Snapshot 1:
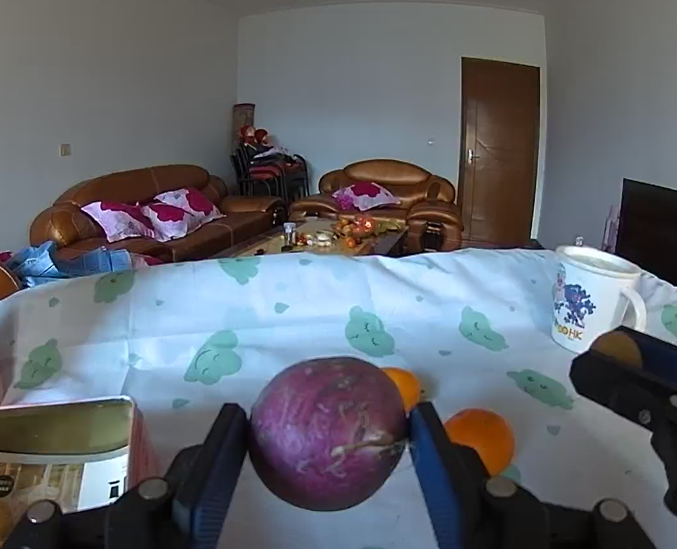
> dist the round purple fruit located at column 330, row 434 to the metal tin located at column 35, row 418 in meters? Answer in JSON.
{"result_m": 0.21}
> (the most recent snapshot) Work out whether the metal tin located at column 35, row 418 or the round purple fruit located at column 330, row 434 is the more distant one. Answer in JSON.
{"result": "metal tin"}
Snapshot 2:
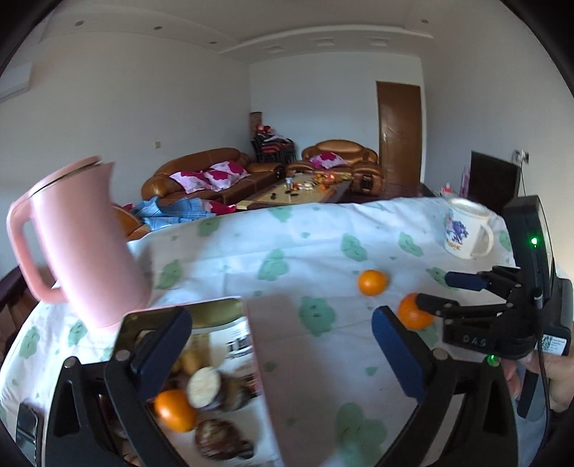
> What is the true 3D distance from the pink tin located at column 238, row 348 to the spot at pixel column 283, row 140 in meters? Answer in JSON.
{"result_m": 4.20}
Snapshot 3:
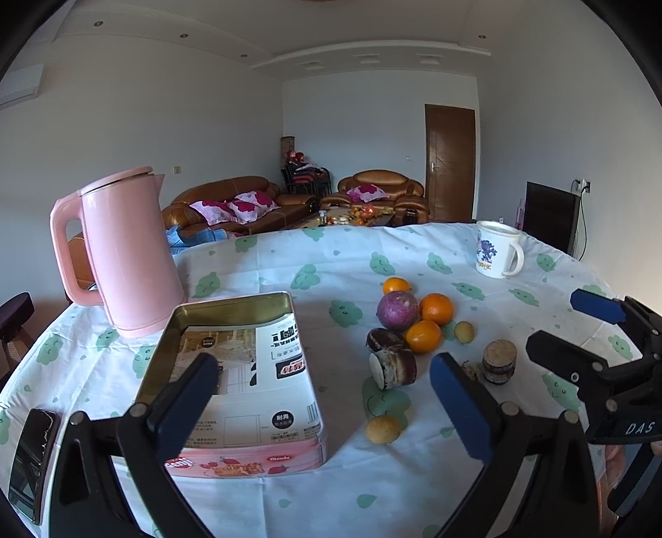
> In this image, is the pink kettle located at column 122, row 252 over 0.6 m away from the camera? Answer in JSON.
{"result": false}
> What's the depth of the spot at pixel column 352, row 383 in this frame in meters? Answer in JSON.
{"result_m": 0.23}
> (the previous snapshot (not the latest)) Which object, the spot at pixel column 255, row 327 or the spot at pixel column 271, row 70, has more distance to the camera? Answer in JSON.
{"result": "spot at pixel column 271, row 70"}
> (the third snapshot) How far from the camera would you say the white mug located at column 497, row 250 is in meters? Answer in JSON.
{"result_m": 0.41}
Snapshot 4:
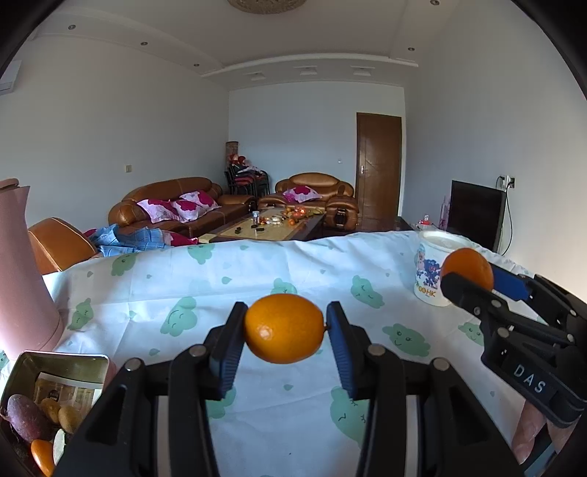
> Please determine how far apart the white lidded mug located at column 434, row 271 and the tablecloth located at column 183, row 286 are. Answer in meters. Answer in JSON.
{"result_m": 0.35}
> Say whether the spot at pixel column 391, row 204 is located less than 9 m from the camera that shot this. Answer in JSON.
{"result": true}
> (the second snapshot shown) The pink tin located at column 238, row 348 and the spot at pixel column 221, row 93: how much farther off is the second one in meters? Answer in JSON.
{"result_m": 2.91}
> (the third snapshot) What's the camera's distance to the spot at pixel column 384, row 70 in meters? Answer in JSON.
{"result_m": 3.38}
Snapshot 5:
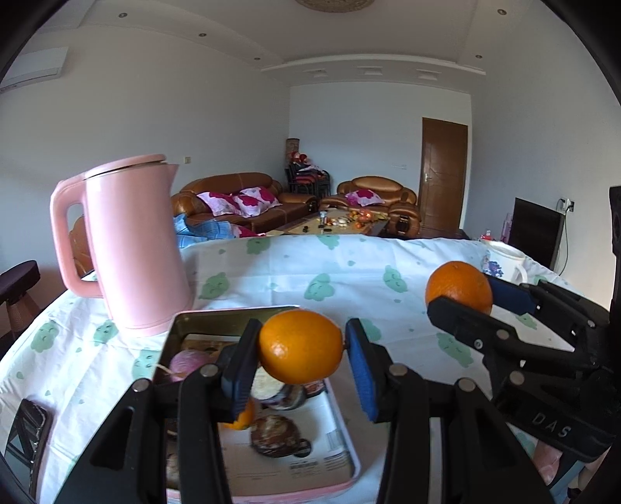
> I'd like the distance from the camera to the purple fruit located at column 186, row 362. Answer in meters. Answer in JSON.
{"result_m": 0.17}
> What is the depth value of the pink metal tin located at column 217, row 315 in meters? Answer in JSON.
{"result_m": 0.26}
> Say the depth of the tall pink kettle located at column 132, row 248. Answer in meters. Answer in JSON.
{"result_m": 0.23}
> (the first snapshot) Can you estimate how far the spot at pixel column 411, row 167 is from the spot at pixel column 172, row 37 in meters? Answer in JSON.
{"result_m": 2.73}
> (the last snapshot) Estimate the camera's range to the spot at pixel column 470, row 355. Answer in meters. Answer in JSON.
{"result_m": 0.23}
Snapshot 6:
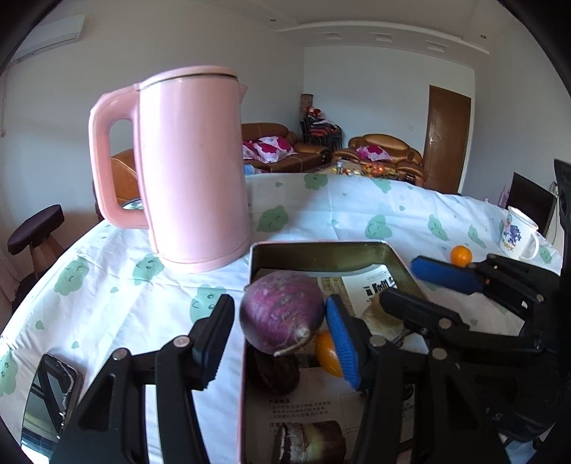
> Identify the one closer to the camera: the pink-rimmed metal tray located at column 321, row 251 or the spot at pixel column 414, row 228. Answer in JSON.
{"result": "pink-rimmed metal tray located at column 321, row 251"}
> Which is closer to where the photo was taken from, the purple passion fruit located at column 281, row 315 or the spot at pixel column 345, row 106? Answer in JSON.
{"result": "purple passion fruit located at column 281, row 315"}
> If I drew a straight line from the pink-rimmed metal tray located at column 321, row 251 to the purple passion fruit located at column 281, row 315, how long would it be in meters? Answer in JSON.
{"result_m": 0.14}
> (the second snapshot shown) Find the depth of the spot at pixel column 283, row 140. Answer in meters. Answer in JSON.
{"result_m": 3.84}
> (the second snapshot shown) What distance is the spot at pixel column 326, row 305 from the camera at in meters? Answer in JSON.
{"result_m": 0.27}
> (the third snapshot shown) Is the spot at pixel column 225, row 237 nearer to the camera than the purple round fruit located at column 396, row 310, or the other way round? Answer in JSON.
{"result": "purple round fruit located at column 396, row 310"}
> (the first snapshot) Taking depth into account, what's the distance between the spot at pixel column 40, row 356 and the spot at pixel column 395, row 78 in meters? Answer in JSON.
{"result_m": 4.37}
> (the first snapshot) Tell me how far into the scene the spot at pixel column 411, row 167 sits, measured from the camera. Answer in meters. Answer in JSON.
{"result_m": 3.83}
